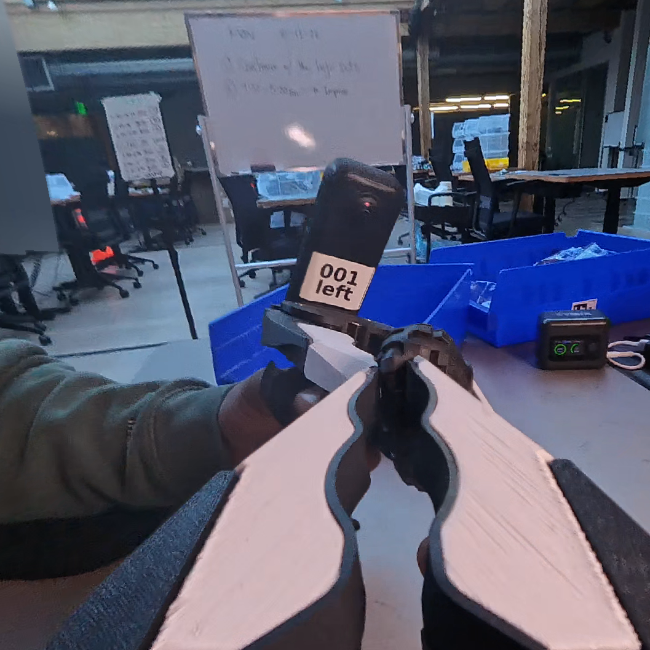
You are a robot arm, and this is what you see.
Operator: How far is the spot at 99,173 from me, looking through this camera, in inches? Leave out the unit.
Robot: 194.9
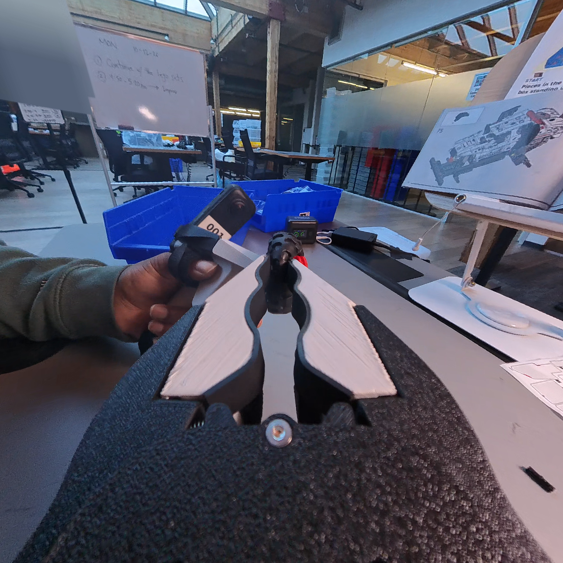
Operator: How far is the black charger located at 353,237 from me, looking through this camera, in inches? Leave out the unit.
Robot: 22.5
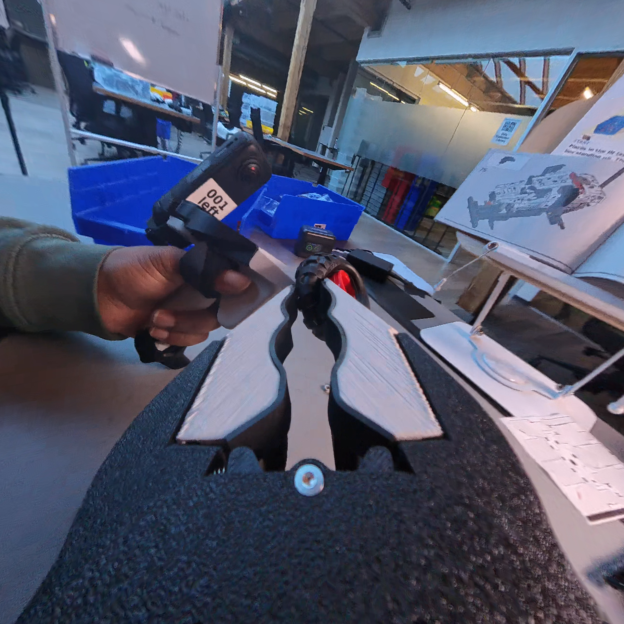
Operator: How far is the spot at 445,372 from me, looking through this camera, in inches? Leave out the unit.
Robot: 3.2
